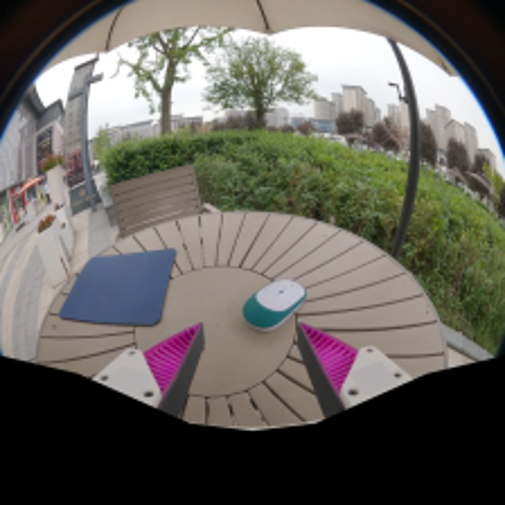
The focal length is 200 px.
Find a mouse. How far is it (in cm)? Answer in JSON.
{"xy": [269, 307], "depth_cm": 24.7}
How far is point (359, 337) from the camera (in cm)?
22.3
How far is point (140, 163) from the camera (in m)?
2.582
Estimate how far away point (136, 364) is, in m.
0.082
